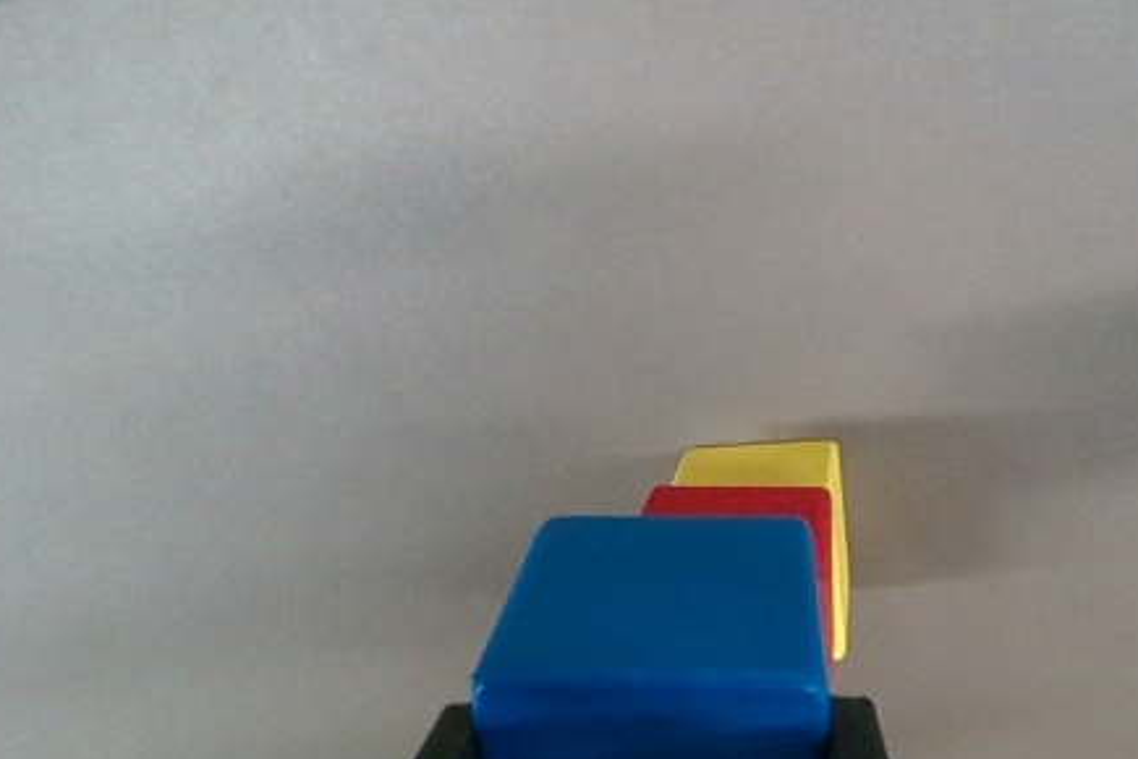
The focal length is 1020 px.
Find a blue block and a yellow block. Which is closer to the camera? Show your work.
Blue block: pixel (657, 728), depth ≈ 14.1 cm
Yellow block: pixel (770, 464), depth ≈ 30.9 cm
Comparison: 14.1 < 30.9
Closer: blue block
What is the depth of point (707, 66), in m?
0.288
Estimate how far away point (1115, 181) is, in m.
0.284
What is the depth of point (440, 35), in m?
0.295
